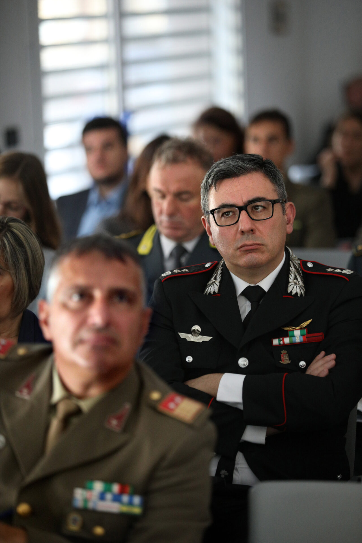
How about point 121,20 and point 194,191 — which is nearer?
point 194,191

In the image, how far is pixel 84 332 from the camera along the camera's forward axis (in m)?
2.36

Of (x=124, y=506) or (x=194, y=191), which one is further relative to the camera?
(x=194, y=191)

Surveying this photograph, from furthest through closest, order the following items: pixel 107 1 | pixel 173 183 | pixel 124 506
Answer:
pixel 107 1, pixel 173 183, pixel 124 506

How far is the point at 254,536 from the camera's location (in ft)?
8.12

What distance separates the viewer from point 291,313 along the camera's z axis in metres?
3.67

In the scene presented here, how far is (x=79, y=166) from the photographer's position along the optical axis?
1059 centimetres

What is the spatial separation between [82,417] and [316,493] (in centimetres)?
50

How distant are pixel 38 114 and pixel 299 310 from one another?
622 centimetres

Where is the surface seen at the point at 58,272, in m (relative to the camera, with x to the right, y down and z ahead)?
(-0.26, 0.00, 2.49)

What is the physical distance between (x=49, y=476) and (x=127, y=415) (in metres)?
0.20

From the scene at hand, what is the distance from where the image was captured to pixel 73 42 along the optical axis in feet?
33.0

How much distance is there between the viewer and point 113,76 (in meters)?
11.0

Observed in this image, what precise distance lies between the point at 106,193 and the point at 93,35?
2154mm

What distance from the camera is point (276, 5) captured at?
47.0 ft

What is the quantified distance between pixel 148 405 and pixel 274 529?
36 cm

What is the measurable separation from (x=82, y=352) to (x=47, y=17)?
7.41 m

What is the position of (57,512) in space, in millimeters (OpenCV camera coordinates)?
(-245, 480, 2375)

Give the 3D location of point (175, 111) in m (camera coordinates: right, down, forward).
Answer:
(-0.06, -1.68, 12.48)

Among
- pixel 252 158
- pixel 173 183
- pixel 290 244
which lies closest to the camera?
pixel 252 158

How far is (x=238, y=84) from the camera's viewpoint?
14.0 metres

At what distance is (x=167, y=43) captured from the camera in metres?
12.1

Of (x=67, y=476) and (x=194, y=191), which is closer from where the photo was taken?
(x=67, y=476)
